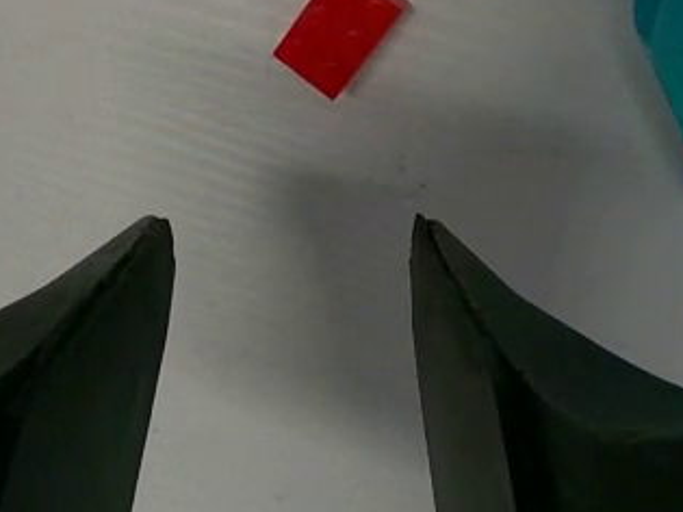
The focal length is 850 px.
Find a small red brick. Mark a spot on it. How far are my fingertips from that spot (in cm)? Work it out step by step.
Where the fingertips would meet: pixel (289, 240), depth ~ 14.9 cm
Small red brick: pixel (341, 27), depth ~ 16.9 cm
Forward = object depth - fingertip depth = 16.9 - 14.9 = 2.0 cm
Right of the fingertips ~ 0.9 cm
Down from the fingertips ~ -4.0 cm
Total distance = sqrt(forward**2 + right**2 + down**2) = sqrt(2.0**2 + 0.9**2 + (-4.0)**2) = 4.6 cm
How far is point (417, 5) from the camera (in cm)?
17.2
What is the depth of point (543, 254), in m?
0.185
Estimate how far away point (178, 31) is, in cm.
18.6
